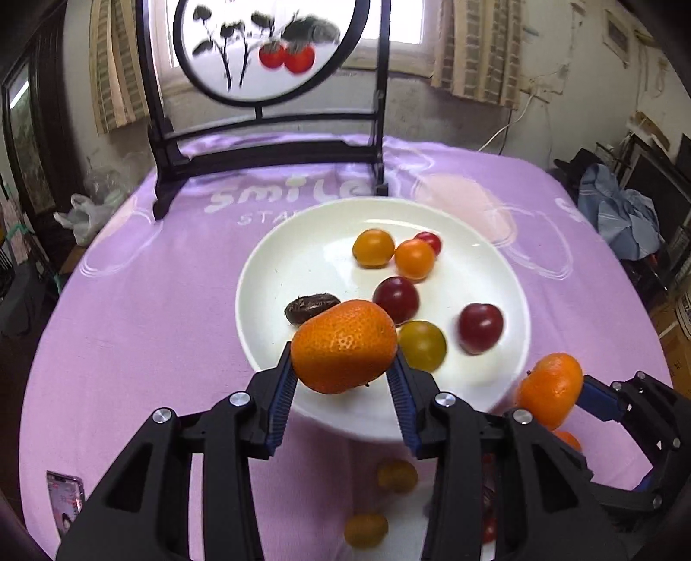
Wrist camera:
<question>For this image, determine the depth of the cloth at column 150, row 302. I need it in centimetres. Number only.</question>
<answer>23</answer>
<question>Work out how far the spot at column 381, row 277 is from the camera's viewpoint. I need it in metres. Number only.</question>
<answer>0.26</answer>
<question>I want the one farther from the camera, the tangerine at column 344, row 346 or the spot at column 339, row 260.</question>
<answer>spot at column 339, row 260</answer>
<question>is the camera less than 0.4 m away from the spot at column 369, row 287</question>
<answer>Yes.</answer>
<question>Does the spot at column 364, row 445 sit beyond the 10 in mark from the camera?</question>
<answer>No.</answer>
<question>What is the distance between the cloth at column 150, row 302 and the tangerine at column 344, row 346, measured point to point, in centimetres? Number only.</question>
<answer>25</answer>
